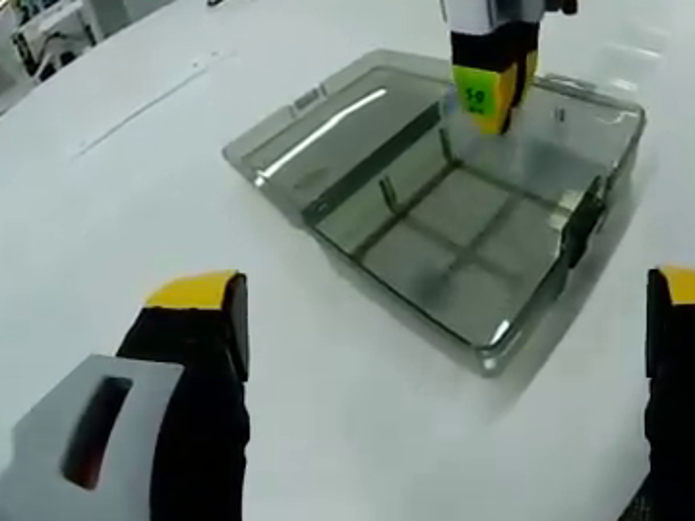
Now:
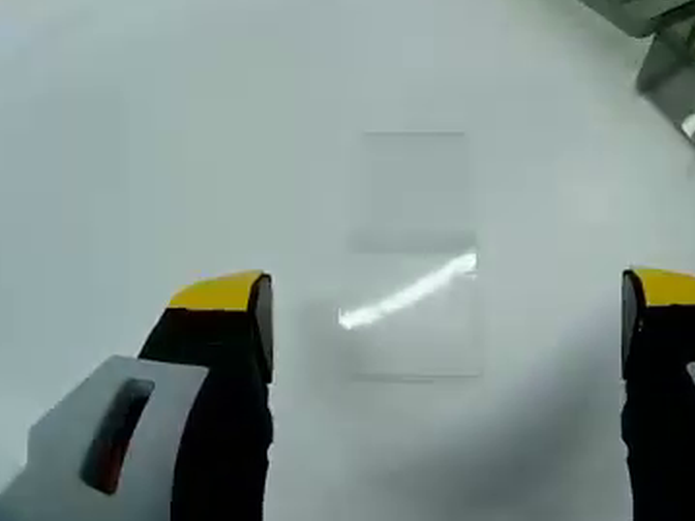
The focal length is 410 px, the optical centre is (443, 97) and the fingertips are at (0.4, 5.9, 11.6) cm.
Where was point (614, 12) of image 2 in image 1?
[291, 206]
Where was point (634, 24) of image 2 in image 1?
[298, 215]
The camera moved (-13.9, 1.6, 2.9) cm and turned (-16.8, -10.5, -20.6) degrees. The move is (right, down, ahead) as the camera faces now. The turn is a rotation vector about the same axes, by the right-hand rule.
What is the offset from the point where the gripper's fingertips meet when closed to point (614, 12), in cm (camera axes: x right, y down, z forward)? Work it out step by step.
Same point in image 1: (291, 206)
Lens distortion: too large to triangulate
Depth ~ 19.6 cm
Right of the camera ~ 8.9 cm
Down from the camera ~ -4.4 cm
Offset = (right, down, depth) - fingertips = (8.9, -4.4, 19.6) - (0.4, 5.9, 11.6) = (8.5, -10.3, 8.0) cm
Between the fingers? no
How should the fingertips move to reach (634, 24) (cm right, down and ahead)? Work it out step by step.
Same point in image 1: (298, 215)
Lens distortion: too large to triangulate
Depth ~ 18.7 cm
Right of the camera ~ 9.5 cm
Down from the camera ~ -3.7 cm
Offset = (right, down, depth) - fingertips = (9.5, -3.7, 18.7) - (0.4, 5.9, 11.6) = (9.1, -9.6, 7.1) cm
Between the fingers? no
